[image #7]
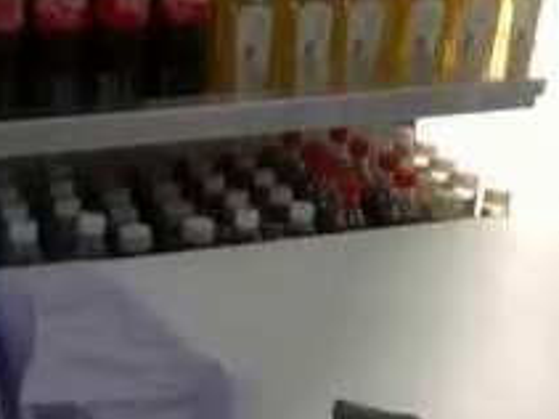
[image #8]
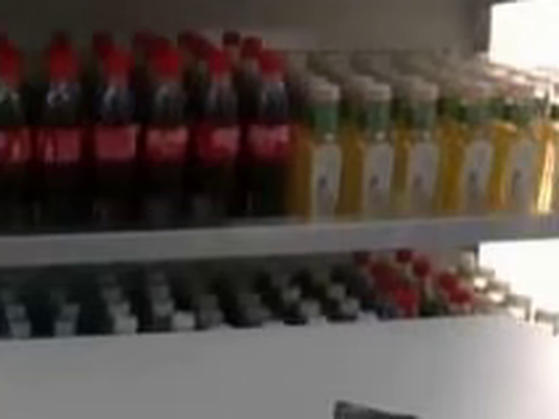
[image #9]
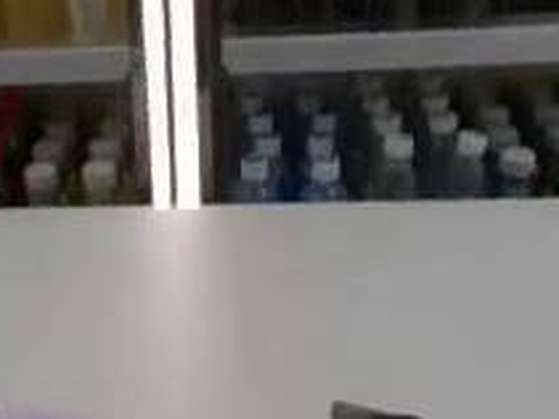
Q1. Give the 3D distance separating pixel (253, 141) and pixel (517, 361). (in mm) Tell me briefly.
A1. Looks like 801 mm.

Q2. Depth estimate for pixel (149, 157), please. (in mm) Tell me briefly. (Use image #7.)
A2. It's 1275 mm away.

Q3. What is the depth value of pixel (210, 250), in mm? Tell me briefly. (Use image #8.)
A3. It's 1182 mm away.

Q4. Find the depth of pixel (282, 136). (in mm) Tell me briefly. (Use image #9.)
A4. Roughly 1157 mm.

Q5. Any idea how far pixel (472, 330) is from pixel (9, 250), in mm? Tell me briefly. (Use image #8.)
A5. 629 mm or so.

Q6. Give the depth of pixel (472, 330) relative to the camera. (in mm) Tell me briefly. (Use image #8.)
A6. About 705 mm.

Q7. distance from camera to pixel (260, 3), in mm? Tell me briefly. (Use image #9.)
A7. Its depth is about 957 mm.

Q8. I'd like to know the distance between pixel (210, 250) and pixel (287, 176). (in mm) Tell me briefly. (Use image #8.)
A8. Roughly 154 mm in a straight line.

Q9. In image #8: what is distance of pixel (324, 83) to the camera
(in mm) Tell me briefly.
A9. Roughly 1247 mm from the viewpoint.

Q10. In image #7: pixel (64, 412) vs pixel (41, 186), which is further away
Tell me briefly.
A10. The more distant is pixel (41, 186).

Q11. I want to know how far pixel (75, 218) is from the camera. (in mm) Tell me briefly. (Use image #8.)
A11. Depth: 1157 mm.

